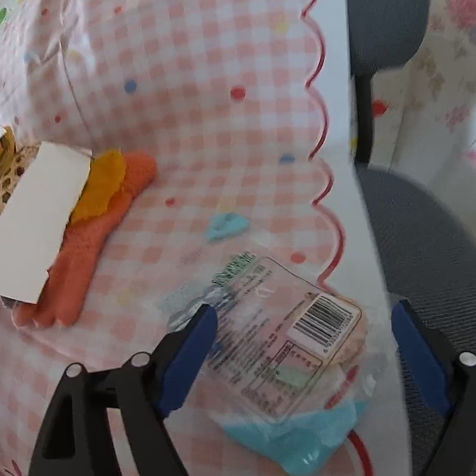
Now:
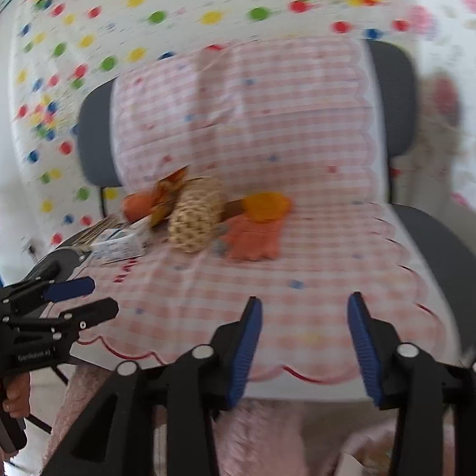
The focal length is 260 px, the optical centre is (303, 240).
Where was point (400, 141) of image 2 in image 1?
[385, 43]
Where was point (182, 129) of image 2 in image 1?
[22, 75]
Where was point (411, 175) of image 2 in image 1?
[403, 113]
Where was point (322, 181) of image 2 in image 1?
[218, 117]
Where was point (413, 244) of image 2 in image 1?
[389, 314]
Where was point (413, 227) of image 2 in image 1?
[398, 240]
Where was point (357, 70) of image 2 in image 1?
out of view
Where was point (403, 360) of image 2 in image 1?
on the gripper
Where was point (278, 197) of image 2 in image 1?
[119, 162]
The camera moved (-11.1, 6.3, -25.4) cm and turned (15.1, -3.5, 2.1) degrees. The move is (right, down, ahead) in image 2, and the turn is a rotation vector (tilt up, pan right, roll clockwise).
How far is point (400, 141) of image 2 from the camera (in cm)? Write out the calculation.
In image 1: (385, 43)
Lens distortion: too large to triangulate
Depth ≈ 46.7 cm
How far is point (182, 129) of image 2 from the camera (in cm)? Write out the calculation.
In image 1: (22, 75)
Lens distortion: too large to triangulate
Depth ≈ 43.2 cm
